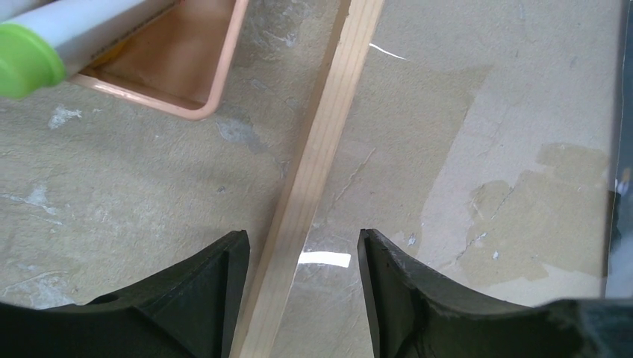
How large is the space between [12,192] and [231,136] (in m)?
0.097

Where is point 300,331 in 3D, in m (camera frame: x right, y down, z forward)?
(-0.013, 0.091, 0.194)

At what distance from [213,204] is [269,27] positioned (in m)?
0.091

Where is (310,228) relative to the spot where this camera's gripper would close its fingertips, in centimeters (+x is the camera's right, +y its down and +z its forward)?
(0.1, 0.1, 3.3)

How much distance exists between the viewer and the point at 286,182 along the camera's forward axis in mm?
168

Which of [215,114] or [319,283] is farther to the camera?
[319,283]

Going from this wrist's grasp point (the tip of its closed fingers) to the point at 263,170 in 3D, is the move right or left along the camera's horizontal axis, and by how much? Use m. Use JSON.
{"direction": "left", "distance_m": 0.022}

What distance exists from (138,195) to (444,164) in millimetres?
170

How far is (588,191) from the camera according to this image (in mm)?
234

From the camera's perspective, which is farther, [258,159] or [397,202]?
[397,202]

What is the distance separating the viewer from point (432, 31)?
175 millimetres

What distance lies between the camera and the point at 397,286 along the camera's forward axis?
0.288 feet

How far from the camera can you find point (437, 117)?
0.187 m

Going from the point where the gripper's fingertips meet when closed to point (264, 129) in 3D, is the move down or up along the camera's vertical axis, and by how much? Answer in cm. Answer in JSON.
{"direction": "up", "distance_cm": 5.2}

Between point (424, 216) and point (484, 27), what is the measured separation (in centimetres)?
11.6

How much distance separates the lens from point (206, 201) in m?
0.162

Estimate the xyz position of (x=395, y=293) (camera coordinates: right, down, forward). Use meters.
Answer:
(0.021, 0.031, 0.089)

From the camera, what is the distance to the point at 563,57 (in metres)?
0.202

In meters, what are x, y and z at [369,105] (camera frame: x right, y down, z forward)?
(0.026, -0.042, 0.175)

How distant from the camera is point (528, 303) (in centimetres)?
24.3

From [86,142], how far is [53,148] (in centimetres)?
1.3

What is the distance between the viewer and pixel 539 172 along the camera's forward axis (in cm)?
21.8

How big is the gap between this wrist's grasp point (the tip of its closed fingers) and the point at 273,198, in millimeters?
34

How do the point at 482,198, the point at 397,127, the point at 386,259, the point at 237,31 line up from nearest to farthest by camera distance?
the point at 237,31, the point at 386,259, the point at 397,127, the point at 482,198

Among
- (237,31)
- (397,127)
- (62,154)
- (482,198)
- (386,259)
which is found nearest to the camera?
(237,31)

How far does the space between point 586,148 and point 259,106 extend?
8.97 inches

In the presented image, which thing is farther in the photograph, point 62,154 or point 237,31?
point 62,154
